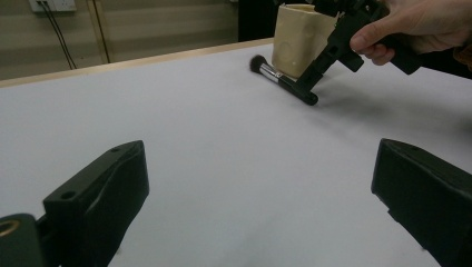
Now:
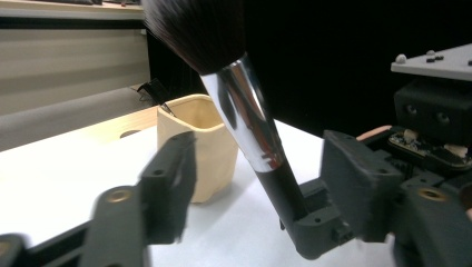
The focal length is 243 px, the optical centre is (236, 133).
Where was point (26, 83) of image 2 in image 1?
[146, 44]
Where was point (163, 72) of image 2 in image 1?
[249, 33]
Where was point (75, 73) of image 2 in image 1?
[178, 37]
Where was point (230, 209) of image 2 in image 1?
[322, 84]
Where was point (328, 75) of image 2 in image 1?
hidden
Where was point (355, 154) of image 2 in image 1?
on the gripper
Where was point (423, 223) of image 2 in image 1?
on the gripper
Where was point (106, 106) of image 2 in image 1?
hidden
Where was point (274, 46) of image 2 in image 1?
out of view
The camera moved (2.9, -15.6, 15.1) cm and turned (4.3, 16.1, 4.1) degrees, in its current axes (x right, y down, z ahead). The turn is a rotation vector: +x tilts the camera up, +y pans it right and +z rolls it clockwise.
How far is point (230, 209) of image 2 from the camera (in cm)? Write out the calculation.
Same point in image 1: (322, 84)
Lens distortion: small
Without the rotation = (322, 84) rotated by (-4.3, -16.1, -4.1) degrees = (247, 102)
Disparity in y = 102 - 209 = -107 px
Pixels from centre = 102 - 133 = -31 px
Depth = (focal length * move down - pixels from centre * move ahead) / disparity = (243 * (-15.6) - (-31) * 15.1) / (-107) = (-3790.8 - (-468.1)) / (-107) = -3322.7 / (-107) = 31.1 cm
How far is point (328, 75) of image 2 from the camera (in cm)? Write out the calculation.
Same point in image 1: hidden, so can't triangulate
Estimated depth ~ 79.0 cm
